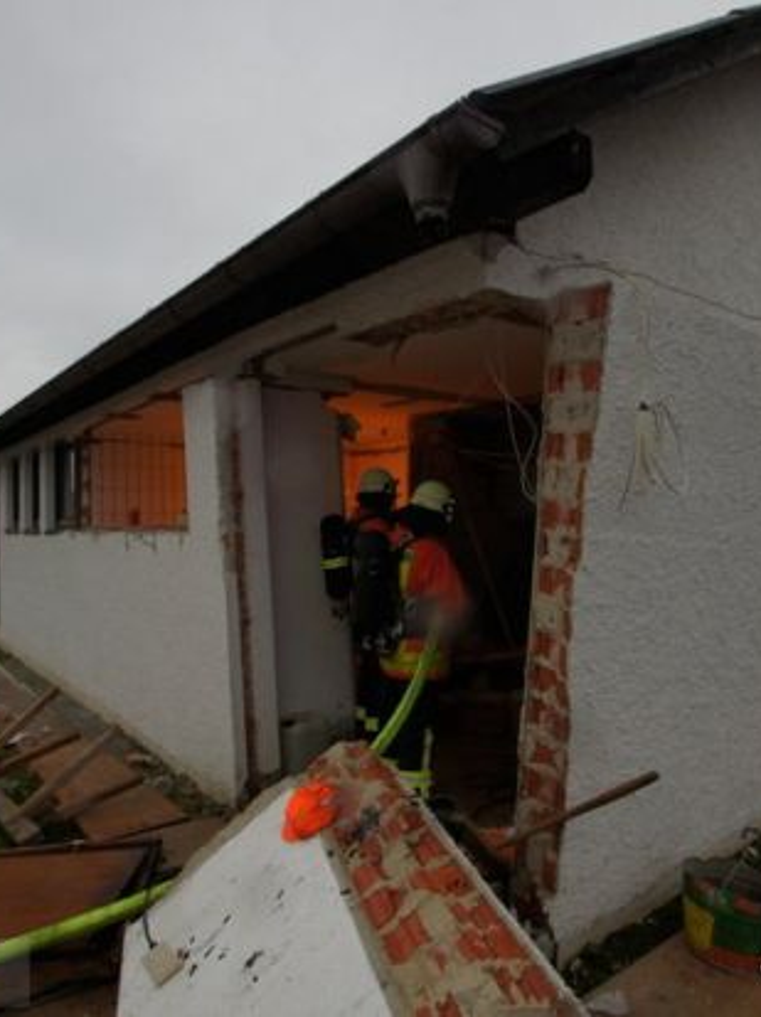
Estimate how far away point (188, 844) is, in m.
3.823
